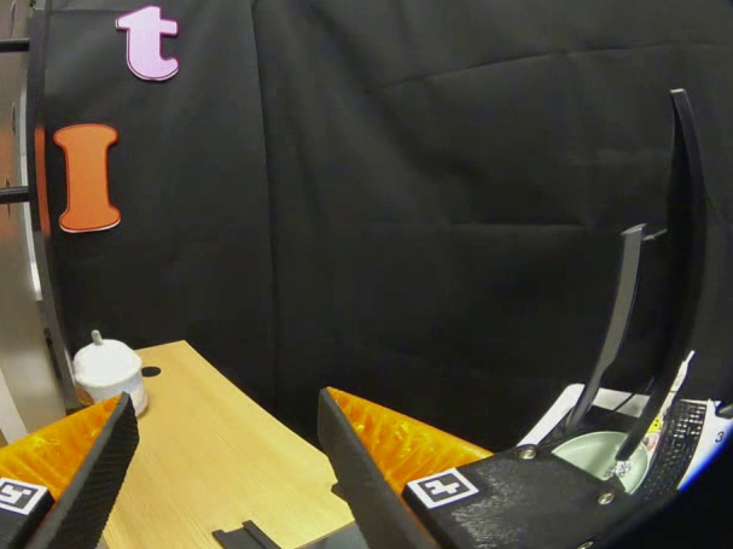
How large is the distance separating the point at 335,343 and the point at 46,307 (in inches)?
31.44

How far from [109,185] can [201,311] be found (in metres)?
0.488

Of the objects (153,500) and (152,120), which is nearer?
(153,500)

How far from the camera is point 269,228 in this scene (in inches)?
46.71

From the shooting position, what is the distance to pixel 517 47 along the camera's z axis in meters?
0.647

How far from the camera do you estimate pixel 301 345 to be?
3.891ft

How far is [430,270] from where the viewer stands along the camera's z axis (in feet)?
2.892

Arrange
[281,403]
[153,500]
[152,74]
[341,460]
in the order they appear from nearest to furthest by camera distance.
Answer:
[341,460] < [153,500] < [152,74] < [281,403]

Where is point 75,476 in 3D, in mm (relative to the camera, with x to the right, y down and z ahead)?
(-72, 71, 73)

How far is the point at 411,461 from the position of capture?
0.355ft

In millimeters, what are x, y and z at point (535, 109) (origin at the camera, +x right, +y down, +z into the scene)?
(377, -339, 667)

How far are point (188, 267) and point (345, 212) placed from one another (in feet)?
1.537

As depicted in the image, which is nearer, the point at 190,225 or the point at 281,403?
the point at 190,225

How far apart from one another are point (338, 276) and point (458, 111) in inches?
22.57

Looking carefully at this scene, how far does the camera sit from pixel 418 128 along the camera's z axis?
839mm

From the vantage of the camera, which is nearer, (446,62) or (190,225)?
(446,62)

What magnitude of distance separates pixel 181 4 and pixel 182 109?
472 millimetres

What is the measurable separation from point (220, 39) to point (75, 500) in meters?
1.368

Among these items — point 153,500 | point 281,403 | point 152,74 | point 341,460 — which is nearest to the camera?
point 341,460

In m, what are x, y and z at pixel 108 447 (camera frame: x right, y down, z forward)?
(-0.078, 0.072, 0.098)

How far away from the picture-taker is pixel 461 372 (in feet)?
2.792

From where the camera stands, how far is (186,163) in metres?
0.944

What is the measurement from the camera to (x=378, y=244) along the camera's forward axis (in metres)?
0.961
